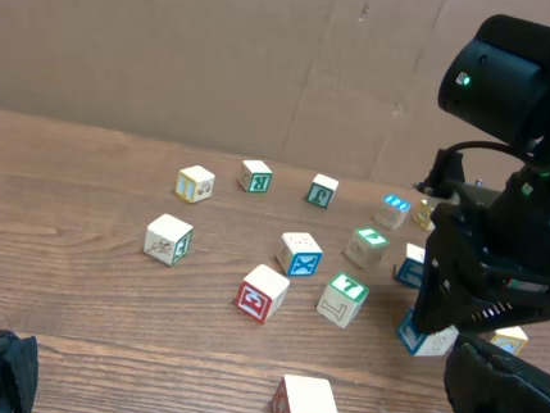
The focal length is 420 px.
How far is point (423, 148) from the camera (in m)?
0.636
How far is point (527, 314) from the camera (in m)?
0.291
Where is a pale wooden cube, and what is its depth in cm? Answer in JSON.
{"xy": [264, 286], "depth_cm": 33.2}
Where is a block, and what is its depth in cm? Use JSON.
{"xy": [304, 407], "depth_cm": 24.7}
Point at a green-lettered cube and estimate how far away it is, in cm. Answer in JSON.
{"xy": [255, 175], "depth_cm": 51.3}
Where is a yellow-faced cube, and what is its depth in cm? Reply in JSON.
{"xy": [195, 177], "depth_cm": 46.1}
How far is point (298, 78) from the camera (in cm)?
57.6
